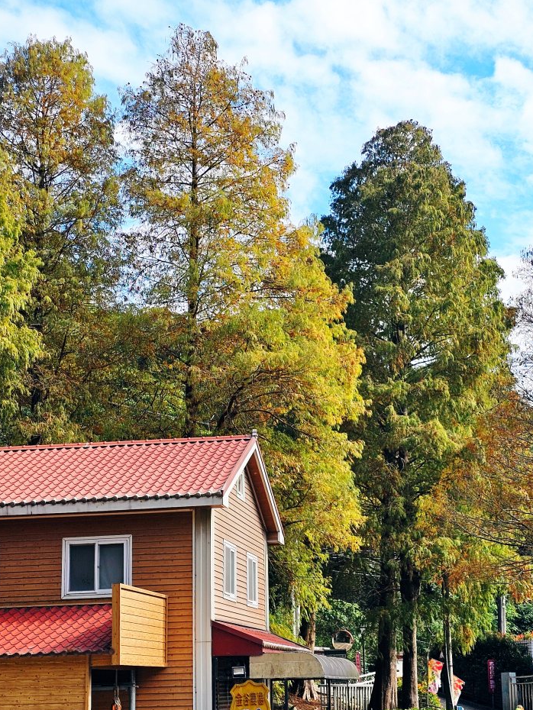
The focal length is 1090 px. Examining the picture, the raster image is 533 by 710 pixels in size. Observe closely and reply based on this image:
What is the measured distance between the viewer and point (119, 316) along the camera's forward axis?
2952 centimetres

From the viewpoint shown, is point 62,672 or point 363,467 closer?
point 62,672

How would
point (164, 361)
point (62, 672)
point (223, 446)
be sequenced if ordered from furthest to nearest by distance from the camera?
1. point (164, 361)
2. point (223, 446)
3. point (62, 672)

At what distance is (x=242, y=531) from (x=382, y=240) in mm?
14234

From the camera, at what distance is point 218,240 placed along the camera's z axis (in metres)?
29.1

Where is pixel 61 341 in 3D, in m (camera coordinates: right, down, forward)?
(-6.13, -0.40, 32.80)

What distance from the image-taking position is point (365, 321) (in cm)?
3455

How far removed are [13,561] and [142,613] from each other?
351cm

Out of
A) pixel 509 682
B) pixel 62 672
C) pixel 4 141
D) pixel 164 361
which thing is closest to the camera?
pixel 62 672

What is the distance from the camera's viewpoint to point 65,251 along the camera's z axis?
34004 mm

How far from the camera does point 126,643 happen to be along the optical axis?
18.2 metres

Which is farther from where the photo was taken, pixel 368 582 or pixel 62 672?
pixel 368 582

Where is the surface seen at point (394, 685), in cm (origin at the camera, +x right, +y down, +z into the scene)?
(394, 1018, 3339)

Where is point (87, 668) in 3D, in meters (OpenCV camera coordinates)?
(-2.96, 5.18, 17.97)

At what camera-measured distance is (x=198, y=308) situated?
2914 centimetres

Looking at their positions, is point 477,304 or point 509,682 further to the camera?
point 509,682

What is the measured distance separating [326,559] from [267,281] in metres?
8.25

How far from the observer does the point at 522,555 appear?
81.5 ft

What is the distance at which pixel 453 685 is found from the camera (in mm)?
35723

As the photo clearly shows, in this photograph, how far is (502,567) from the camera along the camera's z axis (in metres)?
25.7

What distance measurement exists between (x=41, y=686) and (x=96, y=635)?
1.22m

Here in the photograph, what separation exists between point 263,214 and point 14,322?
24.5 feet

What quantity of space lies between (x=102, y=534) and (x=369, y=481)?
13.4 m
